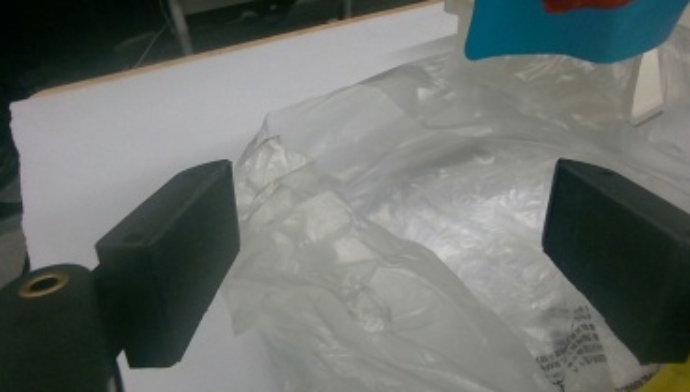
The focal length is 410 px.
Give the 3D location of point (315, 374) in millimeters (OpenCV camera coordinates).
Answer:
(-14, 90, 208)

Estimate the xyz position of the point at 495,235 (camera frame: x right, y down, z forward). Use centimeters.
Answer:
(10.2, 2.7, 27.1)

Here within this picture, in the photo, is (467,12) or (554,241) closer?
(554,241)

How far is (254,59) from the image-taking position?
47.2 centimetres

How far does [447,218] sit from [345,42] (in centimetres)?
31.3

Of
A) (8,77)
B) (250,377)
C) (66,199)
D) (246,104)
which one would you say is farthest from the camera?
(8,77)

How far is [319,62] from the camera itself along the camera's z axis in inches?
18.39

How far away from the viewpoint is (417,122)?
27.8cm

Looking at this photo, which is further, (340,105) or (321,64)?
(321,64)

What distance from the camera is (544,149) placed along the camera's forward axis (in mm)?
312

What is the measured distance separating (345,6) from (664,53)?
165.3cm

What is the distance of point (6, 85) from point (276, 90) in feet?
5.281

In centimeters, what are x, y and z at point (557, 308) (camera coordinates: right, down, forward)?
(12.4, 6.5, 23.0)

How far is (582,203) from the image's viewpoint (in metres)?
0.086

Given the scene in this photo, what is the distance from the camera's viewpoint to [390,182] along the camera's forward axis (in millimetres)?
294

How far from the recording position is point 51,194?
12.46 inches

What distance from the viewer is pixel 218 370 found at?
219mm

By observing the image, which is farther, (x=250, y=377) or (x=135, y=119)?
(x=135, y=119)

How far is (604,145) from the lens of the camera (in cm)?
30.2

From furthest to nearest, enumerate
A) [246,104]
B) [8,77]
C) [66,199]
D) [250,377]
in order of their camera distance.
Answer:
[8,77] → [246,104] → [66,199] → [250,377]

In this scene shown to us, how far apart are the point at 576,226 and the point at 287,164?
125 mm

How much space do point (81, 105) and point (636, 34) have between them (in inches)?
17.49

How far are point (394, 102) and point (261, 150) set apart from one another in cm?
10.8
